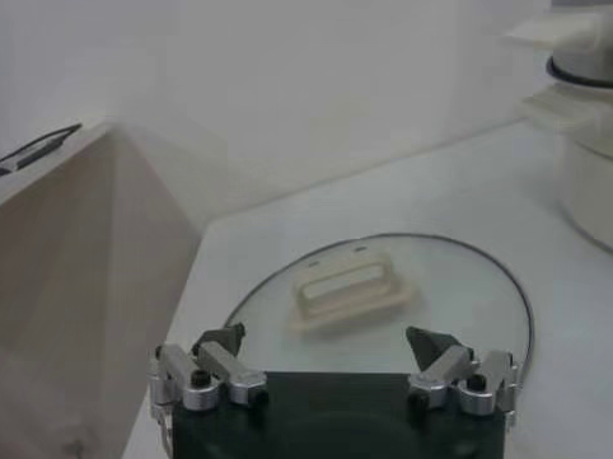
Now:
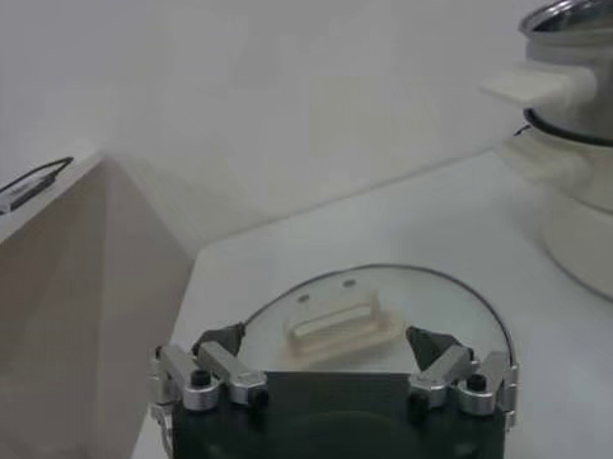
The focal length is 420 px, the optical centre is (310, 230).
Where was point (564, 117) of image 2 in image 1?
[590, 65]
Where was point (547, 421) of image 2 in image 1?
[567, 380]
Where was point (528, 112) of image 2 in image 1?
[550, 65]
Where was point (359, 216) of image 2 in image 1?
[370, 189]
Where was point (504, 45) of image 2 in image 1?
[522, 13]
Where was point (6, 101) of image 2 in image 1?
[15, 67]
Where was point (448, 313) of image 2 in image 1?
[462, 278]
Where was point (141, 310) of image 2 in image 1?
[148, 286]
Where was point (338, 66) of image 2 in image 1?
[351, 35]
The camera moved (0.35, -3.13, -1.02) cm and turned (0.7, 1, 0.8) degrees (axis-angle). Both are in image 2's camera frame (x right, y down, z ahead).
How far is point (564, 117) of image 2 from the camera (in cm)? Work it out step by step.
In image 1: (590, 65)
Lens distortion: small
Without the rotation = (590, 65) rotated by (-0.7, -1, -0.8) degrees = (576, 69)
Shift in y = 69 - 117 = -48 px
Pixels from centre = 69 - 230 = -161 px
Depth = (focal length * move down - pixels from centre * move ahead) / shift = (420 * (-3.13) - (-161) * (-1.02)) / (-48) = (-1314.6 - 164.22) / (-48) = -1478.82 / (-48) = 30.8 cm
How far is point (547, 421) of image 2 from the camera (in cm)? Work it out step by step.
In image 1: (567, 380)
Lens distortion: small
Without the rotation = (567, 380) rotated by (-0.7, -1, -0.8) degrees = (560, 381)
Shift in y = 381 - 421 = -40 px
Pixels from centre = 381 - 230 = 151 px
Depth = (focal length * move down - pixels from centre * move ahead) / shift = (420 * (-3.13) - 151 * (-1.02)) / (-40) = (-1314.6 - (-154.02)) / (-40) = -1160.58 / (-40) = 29.0 cm
